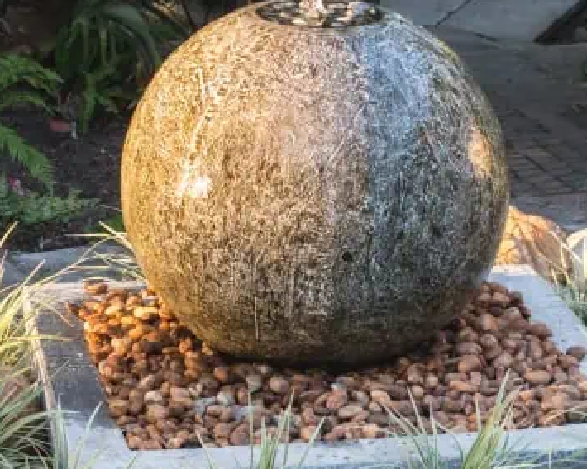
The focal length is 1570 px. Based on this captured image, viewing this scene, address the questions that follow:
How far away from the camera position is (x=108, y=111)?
9294mm

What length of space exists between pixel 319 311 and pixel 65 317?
0.98m

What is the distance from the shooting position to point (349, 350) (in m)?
4.55

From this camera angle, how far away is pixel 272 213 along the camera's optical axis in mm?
4322

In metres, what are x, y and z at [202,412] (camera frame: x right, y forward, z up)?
(-0.26, 4.44, -0.50)

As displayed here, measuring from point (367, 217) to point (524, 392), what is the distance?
70 centimetres

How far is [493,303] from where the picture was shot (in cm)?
517

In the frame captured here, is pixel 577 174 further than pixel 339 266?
Yes

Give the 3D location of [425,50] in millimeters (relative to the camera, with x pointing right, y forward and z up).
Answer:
(385, 4567, 536)

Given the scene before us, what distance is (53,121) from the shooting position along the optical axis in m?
9.14

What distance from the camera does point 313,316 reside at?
4427 mm

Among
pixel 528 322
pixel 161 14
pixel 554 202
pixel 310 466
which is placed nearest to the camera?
pixel 310 466

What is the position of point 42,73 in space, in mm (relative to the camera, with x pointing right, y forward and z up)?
(-1230, 7743, 789)

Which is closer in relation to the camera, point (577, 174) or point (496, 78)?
point (577, 174)

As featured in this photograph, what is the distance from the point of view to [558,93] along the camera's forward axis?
11.1 m

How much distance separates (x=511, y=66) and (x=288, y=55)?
7.62 meters

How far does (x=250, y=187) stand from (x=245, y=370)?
2.06ft

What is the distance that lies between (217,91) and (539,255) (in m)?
1.92

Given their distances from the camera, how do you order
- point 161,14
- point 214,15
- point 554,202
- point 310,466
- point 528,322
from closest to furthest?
point 310,466 < point 528,322 < point 554,202 < point 161,14 < point 214,15

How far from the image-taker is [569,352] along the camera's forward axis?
4.81m

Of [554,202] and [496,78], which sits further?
[496,78]

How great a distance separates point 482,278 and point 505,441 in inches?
27.9

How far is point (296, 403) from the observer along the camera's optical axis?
14.8 ft
